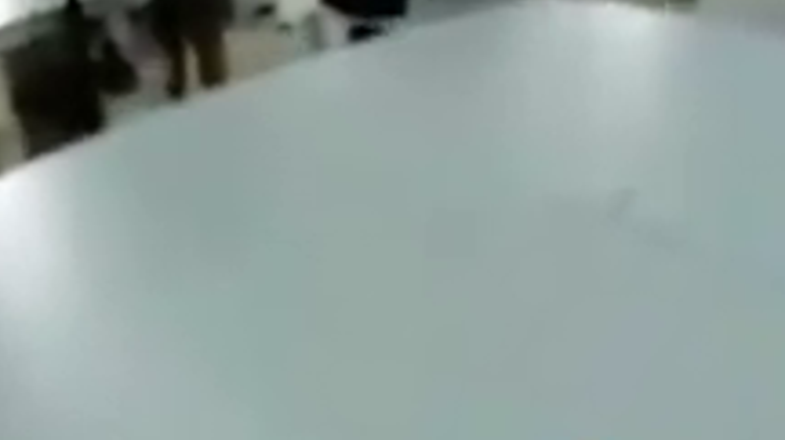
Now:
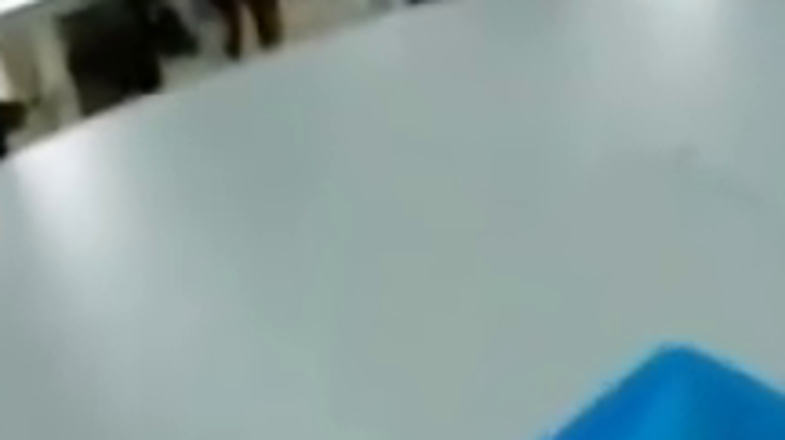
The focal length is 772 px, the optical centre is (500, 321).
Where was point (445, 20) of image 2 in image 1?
[382, 59]
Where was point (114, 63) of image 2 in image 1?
[59, 99]
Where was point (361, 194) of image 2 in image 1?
[280, 258]
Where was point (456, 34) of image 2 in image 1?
[392, 75]
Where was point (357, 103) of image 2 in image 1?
[283, 155]
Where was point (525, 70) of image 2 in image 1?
[457, 117]
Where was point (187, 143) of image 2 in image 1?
[123, 192]
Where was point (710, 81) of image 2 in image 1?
[649, 125]
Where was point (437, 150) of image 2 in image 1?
[361, 208]
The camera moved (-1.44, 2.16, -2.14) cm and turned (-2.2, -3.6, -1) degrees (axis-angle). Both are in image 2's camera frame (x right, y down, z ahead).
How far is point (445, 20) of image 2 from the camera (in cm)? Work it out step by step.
Match in image 1: (382, 59)
Lens distortion: too large to triangulate
Depth: about 79.5 cm
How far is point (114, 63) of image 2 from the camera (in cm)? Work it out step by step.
Match in image 1: (59, 99)
Lens distortion: too large to triangulate
Depth: about 214.5 cm
